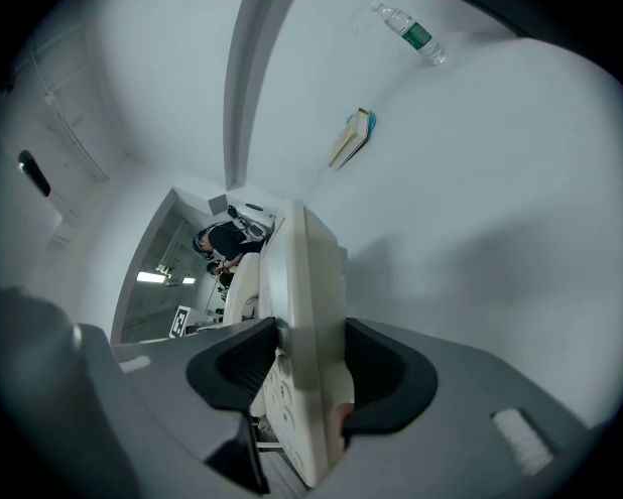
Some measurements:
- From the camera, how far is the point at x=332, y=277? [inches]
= 3.9
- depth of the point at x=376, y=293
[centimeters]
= 21.4
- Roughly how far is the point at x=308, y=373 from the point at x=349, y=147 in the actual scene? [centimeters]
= 60.0
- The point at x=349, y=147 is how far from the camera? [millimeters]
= 469
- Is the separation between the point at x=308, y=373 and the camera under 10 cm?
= Yes.
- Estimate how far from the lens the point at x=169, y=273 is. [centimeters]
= 291.4
